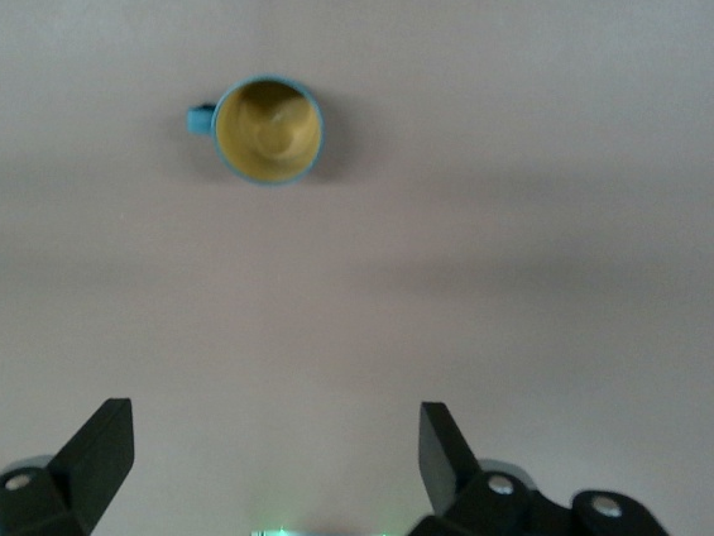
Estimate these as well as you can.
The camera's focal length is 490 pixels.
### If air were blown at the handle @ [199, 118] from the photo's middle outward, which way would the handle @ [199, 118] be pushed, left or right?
Left

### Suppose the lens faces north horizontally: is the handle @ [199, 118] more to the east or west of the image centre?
West

